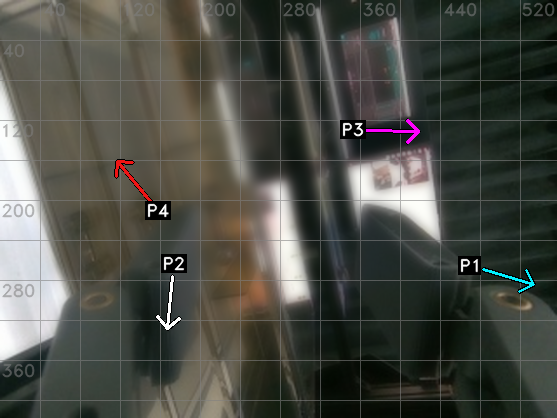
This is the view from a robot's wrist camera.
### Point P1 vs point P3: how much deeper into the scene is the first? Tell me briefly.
Something like 52.6 cm.

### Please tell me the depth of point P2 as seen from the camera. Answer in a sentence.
It's 7.0 cm away.

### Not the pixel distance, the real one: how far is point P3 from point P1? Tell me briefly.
Straight line: 121.5 cm.

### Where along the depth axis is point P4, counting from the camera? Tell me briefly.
About 16.7 cm from the camera.

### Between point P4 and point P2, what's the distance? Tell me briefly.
Estimated: 11.9 cm.

